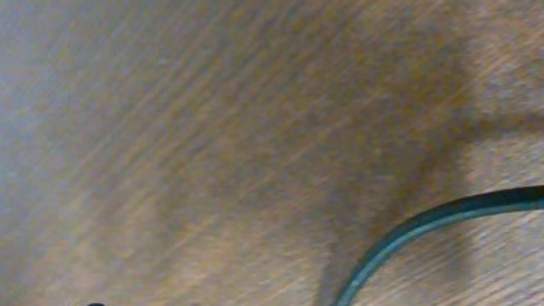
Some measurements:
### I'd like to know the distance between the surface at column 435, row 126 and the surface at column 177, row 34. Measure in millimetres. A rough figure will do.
97

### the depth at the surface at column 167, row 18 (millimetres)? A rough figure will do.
168

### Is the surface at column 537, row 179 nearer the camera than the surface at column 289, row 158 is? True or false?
true

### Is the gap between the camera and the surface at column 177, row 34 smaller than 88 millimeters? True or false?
false

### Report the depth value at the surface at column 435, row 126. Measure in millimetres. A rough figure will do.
128

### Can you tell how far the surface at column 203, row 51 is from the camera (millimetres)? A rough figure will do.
162

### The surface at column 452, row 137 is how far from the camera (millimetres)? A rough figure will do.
126

